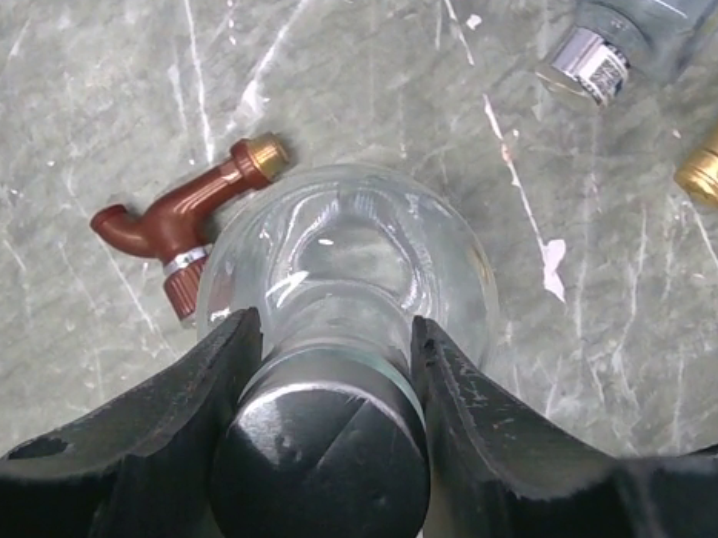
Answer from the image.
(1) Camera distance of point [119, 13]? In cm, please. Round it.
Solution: 35 cm
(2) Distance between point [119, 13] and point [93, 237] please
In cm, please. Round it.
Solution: 12 cm
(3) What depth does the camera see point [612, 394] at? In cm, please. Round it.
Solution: 35 cm
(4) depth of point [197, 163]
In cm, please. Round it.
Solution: 36 cm
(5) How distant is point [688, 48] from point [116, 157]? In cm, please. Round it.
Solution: 28 cm
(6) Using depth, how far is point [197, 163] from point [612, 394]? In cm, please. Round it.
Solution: 25 cm
